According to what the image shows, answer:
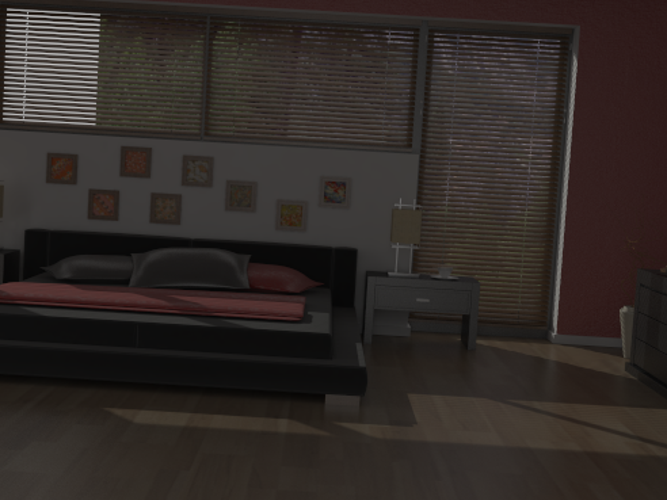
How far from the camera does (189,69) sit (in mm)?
8102

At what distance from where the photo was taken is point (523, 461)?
4661 mm

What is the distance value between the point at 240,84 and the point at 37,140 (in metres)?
1.40

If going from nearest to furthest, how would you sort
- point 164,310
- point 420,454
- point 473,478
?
point 473,478 < point 420,454 < point 164,310

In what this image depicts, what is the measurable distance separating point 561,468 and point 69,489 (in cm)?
187

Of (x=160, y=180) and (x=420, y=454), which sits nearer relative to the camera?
(x=420, y=454)

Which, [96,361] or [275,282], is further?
[275,282]

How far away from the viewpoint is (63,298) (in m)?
5.99

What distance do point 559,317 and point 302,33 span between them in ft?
8.41

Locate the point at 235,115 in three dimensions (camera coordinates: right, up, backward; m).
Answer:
(-0.66, 0.90, -8.11)

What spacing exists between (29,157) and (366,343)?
2.53 m

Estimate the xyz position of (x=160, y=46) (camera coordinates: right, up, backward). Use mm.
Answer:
(-1166, 1369, -8092)

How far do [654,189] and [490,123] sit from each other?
1160 millimetres

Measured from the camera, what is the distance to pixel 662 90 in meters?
7.95

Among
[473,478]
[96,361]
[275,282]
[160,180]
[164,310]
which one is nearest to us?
[473,478]

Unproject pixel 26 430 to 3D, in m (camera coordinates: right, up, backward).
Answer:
(-1.20, -0.70, -4.64)

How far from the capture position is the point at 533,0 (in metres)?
7.91

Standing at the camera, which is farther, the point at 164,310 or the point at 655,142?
the point at 655,142

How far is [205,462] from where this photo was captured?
4.33 m

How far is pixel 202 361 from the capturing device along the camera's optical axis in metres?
5.49

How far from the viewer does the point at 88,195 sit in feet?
25.8

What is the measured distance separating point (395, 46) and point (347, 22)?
1.18 feet

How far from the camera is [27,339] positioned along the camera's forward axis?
18.5 ft
